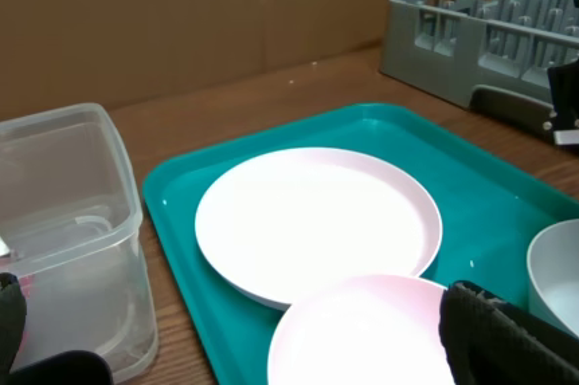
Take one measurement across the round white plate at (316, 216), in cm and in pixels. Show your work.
Physical span ≈ 18.4 cm
Edges: (202, 249), (427, 193)
Span in the image = √((427 − 202)² + (249 − 193)²) = 232 px
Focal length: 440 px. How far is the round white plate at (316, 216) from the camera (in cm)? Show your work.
Distance = focal length × physical span / span in the image = 440 × 18.4 / 232 = 34.9 cm
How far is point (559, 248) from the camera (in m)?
0.264
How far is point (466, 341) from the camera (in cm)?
8.6
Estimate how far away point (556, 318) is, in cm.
21.3
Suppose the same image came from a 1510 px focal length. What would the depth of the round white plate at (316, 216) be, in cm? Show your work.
Distance = focal length × physical span / span in the image = 1510 × 18.4 / 232 = 119.8 cm
